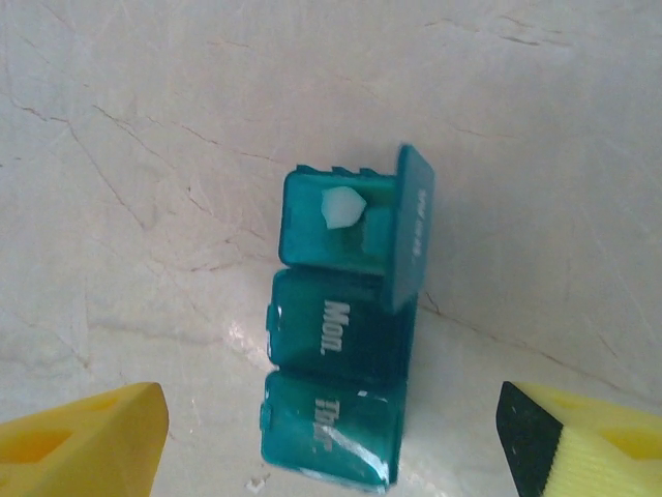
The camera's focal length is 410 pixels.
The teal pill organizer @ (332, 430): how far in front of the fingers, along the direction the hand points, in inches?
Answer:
0.4 in
